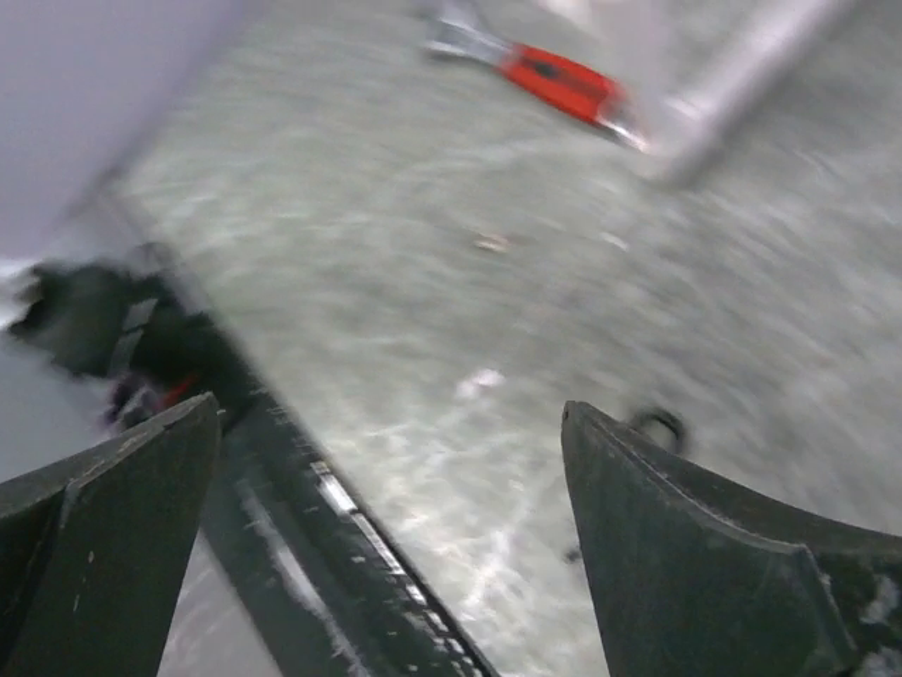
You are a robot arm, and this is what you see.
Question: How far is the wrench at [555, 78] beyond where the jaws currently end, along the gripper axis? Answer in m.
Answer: about 0.356 m

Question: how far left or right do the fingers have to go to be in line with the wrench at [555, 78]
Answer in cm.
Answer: 11.2 cm right

